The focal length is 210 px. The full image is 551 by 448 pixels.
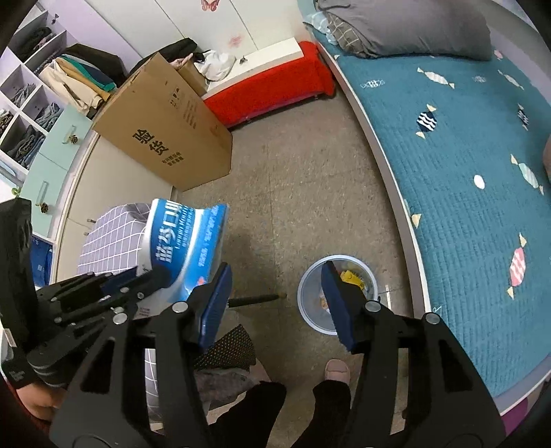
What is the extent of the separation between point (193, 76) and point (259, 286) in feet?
4.13

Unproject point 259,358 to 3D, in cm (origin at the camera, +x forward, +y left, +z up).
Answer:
(81.6, 8.1, -67.5)

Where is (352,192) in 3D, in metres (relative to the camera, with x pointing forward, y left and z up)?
(0.959, -0.356, 0.094)

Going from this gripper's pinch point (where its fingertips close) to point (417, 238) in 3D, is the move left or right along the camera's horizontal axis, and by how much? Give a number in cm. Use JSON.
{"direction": "right", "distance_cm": 32.9}

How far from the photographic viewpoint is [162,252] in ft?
0.55

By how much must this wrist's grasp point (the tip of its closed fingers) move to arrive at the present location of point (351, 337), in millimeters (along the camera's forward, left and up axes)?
(-64, -26, -10)

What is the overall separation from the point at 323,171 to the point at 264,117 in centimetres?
65.7

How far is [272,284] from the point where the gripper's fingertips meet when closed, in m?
0.86

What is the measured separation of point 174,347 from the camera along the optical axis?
2.14 inches

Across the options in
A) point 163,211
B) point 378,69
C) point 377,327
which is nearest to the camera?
point 377,327

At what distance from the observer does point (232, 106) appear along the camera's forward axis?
122.7cm

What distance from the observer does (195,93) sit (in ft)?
3.48

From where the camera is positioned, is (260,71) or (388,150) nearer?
(388,150)

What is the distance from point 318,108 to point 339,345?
1.34m

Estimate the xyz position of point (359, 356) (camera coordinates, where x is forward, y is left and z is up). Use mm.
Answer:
(673, -336, -586)

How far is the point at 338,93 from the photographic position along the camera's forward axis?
1243 mm

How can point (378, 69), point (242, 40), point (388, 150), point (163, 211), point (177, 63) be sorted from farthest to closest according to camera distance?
1. point (242, 40)
2. point (177, 63)
3. point (378, 69)
4. point (388, 150)
5. point (163, 211)

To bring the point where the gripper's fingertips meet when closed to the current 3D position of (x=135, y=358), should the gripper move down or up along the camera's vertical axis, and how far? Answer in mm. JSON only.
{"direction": "down", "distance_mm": 19}

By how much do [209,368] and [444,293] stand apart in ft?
2.20

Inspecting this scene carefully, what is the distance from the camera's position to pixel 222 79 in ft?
3.72

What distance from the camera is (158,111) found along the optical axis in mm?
813

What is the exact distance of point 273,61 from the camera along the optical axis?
1011 millimetres

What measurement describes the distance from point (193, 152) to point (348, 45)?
0.98 metres

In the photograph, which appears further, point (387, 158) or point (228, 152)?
point (228, 152)

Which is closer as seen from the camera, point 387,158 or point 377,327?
point 377,327

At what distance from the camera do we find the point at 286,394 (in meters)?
0.70

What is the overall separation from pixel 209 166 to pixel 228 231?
0.43 meters
